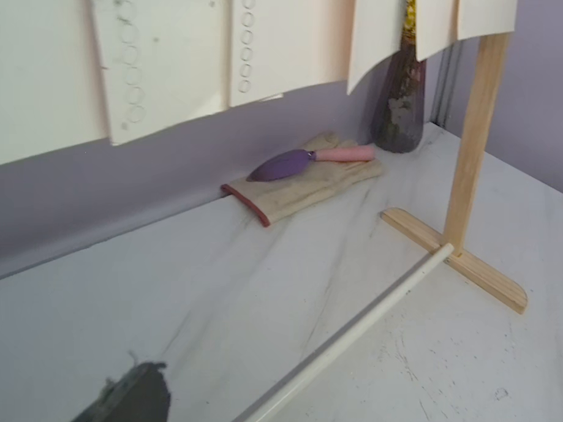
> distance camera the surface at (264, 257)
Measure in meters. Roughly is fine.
0.55 m.
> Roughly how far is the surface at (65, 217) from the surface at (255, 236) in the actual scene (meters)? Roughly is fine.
0.22 m.
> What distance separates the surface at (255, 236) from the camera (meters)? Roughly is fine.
0.58 m.
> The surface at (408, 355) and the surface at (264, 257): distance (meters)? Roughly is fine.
0.21 m.
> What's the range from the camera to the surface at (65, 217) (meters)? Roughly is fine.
0.57 m.
